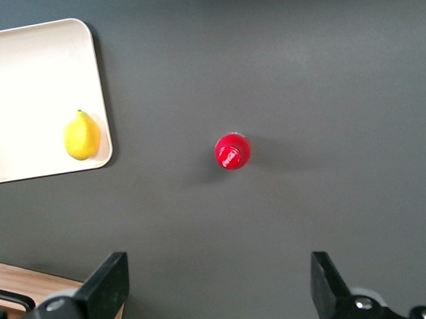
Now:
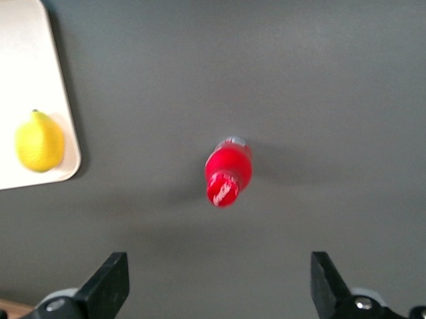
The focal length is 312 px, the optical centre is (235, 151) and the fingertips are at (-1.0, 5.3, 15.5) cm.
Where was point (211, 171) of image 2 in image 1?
[216, 156]
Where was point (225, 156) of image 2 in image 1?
[228, 144]
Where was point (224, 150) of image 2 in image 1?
[227, 140]
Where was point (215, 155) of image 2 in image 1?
[220, 143]
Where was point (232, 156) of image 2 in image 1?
[233, 144]
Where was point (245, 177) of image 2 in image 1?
[244, 160]
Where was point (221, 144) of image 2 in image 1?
[225, 136]
